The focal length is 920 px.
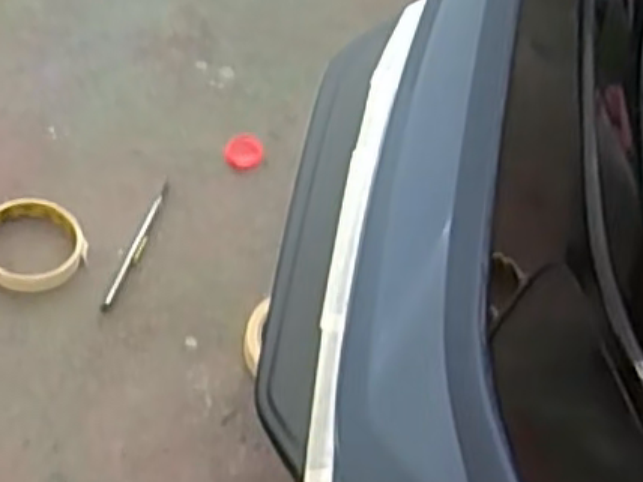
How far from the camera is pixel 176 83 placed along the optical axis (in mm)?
883

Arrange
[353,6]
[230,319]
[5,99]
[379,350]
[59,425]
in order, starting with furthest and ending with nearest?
1. [353,6]
2. [5,99]
3. [230,319]
4. [59,425]
5. [379,350]

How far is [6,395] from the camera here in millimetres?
641

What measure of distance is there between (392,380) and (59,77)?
0.536 m

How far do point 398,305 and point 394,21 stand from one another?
0.892 ft

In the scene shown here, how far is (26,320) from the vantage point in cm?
69.0

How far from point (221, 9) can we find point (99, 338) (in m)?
0.411

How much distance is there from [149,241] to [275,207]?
0.117 meters

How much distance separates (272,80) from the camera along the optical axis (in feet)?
2.953

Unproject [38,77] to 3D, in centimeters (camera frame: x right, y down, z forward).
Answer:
(-26.3, -15.3, 82.9)

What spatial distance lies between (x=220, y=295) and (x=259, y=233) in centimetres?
7.5

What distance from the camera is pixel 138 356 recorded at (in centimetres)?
69.8

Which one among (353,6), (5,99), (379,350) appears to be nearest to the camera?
(379,350)

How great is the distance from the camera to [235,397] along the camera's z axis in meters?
0.693

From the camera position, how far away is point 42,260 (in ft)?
2.341

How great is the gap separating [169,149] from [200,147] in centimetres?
2.9

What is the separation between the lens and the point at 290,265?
0.557 meters

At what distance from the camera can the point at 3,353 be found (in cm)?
66.4

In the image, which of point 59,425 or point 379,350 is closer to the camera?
point 379,350

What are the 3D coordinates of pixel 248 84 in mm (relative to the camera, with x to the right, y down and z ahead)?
(-73, -151, 895)

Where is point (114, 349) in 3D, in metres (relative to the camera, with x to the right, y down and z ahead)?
(-0.160, 0.084, 0.698)

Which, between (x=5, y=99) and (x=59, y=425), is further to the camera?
(x=5, y=99)

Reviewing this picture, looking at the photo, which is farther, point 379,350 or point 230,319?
point 230,319
